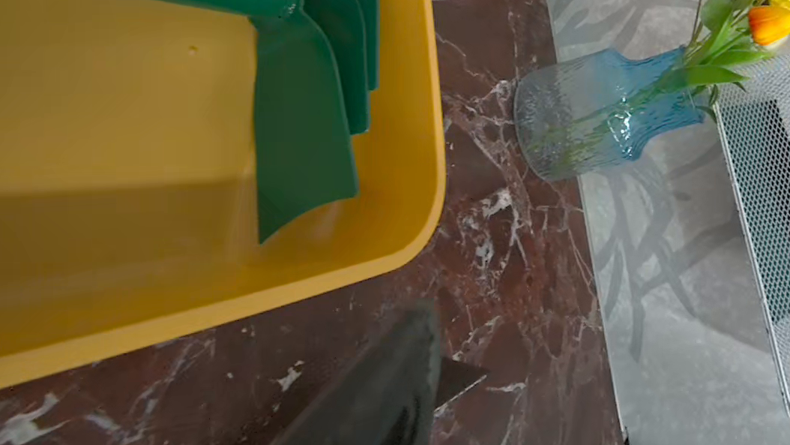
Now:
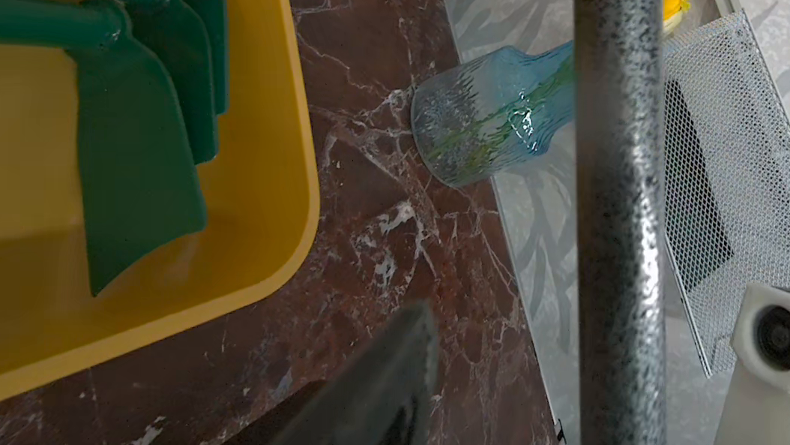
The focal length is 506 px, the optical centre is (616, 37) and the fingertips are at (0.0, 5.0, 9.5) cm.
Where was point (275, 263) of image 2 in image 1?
[407, 236]
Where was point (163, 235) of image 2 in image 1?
[321, 197]
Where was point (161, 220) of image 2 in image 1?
[319, 183]
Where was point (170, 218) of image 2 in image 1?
[327, 182]
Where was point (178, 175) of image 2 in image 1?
[335, 143]
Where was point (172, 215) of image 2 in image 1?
[328, 180]
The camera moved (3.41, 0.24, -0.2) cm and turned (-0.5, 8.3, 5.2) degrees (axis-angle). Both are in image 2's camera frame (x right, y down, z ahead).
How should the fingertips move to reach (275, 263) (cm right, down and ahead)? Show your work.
In image 1: (407, 236)
Lens distortion: small
Without the rotation = (407, 236) rotated by (0.5, -8.3, -5.2) degrees = (337, 268)
Parallax in x = 337 - 275 = 62 px
Pixels from centre = 337 - 616 = -279 px
Depth = (focal length * move right - pixels from centre * move ahead) / parallax = (506 * 3.41 - (-279) * (-0.2)) / 62 = (1725.46 - 55.8) / 62 = 1669.66 / 62 = 26.9 cm
Right of the camera ≈ -18.2 cm
Down from the camera ≈ 11.3 cm
From the fingertips = (right, down, depth) - fingertips = (-18.2, 11.3, 26.9) - (0.0, 5.0, 9.5) = (-18.2, 6.3, 17.4) cm
Is that point where the fingertips would close? no
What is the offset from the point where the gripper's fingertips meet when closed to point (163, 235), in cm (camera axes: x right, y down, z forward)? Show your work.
In image 1: (321, 197)
Lens distortion: small
Without the rotation = (321, 197) rotated by (0.5, -8.3, -5.2) degrees = (232, 240)
Parallax in x = 232 - 163 = 69 px
Pixels from centre = 232 - 616 = -384 px
Depth = (focal length * move right - pixels from centre * move ahead) / parallax = (506 * 3.41 - (-384) * (-0.2)) / 69 = (1725.46 - 76.8) / 69 = 1648.66 / 69 = 23.9 cm
Right of the camera ≈ -21.5 cm
Down from the camera ≈ 8.8 cm
From the fingertips = (right, down, depth) - fingertips = (-21.5, 8.8, 23.9) - (0.0, 5.0, 9.5) = (-21.5, 3.8, 14.4) cm
Is that point where the fingertips would close? no
